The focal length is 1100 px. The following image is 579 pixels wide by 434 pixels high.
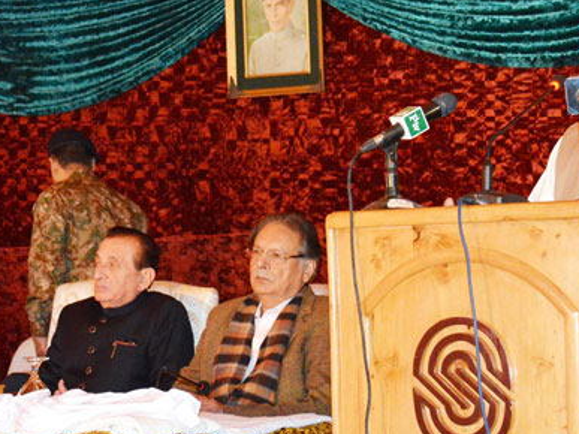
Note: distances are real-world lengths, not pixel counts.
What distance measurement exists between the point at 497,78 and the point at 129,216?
6.28ft

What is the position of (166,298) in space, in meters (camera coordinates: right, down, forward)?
(-0.44, 0.30, 4.03)

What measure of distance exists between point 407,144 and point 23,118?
2496 millimetres

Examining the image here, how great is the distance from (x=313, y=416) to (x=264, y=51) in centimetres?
297

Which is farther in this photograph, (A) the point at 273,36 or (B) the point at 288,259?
(A) the point at 273,36

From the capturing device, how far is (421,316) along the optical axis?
1981 mm

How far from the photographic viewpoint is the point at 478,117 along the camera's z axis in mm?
5411

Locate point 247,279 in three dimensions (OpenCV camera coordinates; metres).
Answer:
(-0.22, 0.33, 5.94)

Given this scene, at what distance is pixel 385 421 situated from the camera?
2017mm

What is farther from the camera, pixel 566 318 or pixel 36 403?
pixel 36 403

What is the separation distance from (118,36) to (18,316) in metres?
1.82

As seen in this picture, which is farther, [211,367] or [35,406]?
[211,367]

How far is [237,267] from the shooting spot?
5998mm

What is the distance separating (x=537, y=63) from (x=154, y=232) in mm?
2475

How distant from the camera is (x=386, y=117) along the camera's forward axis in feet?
18.4

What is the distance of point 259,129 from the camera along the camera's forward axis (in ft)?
19.8

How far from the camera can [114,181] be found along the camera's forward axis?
648 cm

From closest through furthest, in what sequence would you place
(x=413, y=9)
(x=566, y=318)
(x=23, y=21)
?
(x=566, y=318) → (x=413, y=9) → (x=23, y=21)

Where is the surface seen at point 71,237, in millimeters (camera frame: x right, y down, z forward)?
(-1026, 95, 5242)

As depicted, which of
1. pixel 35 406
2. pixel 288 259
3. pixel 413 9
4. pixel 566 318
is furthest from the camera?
pixel 413 9

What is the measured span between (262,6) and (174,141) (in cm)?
98

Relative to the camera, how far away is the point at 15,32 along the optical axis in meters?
6.61

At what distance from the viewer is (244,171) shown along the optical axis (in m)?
6.08
